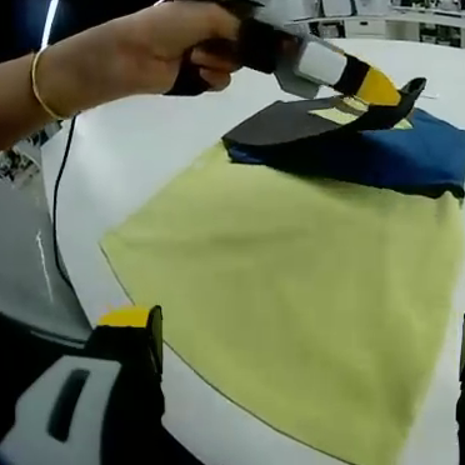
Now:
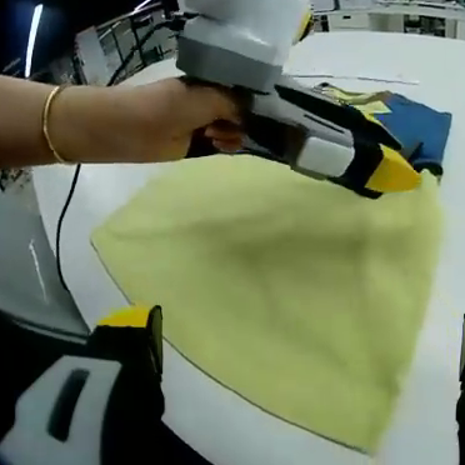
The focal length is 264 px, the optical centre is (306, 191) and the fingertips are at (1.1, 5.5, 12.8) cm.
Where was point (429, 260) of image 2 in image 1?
[448, 284]
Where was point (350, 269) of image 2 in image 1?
[366, 286]
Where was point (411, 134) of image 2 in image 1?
[433, 152]
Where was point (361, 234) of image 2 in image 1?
[380, 251]
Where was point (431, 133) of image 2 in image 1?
[453, 151]
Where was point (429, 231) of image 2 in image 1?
[449, 255]
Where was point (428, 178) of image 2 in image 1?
[450, 200]
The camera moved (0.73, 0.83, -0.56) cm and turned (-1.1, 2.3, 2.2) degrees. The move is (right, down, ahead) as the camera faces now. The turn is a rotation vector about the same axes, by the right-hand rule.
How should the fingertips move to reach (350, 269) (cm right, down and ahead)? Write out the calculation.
Same point in image 1: (366, 286)
Lens distortion: too large to triangulate
Depth ≈ 18.5 cm
Right of the camera ≈ 3.2 cm
Down from the camera ≈ 5.7 cm
From the fingertips = (right, down, depth) - fingertips = (3.2, 5.7, 18.5) - (1.1, 5.5, 12.8) = (2.1, 0.2, 5.7) cm
Would the fingertips close on that exact spot? no
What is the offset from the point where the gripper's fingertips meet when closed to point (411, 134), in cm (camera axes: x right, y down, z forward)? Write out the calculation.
Same point in image 1: (433, 152)
Lens distortion: too large to triangulate
Depth ≈ 29.4 cm
Right of the camera ≈ 12.6 cm
Down from the camera ≈ -6.9 cm
From the fingertips = (right, down, depth) - fingertips = (12.6, -6.9, 29.4) - (1.1, 5.5, 12.8) = (11.5, -12.4, 16.6) cm
Would the fingertips close on that exact spot? no
